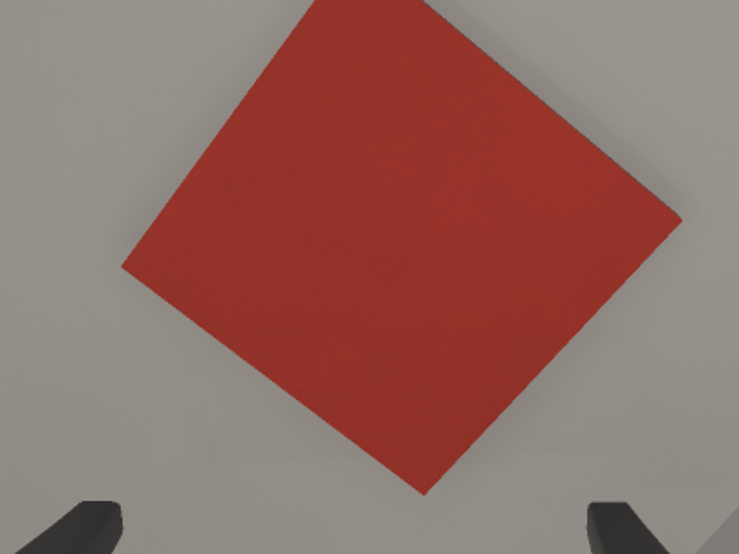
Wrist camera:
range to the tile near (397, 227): 11.5 cm
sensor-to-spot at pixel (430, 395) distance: 12.2 cm
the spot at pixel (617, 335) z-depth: 11.9 cm
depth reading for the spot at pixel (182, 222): 12.0 cm
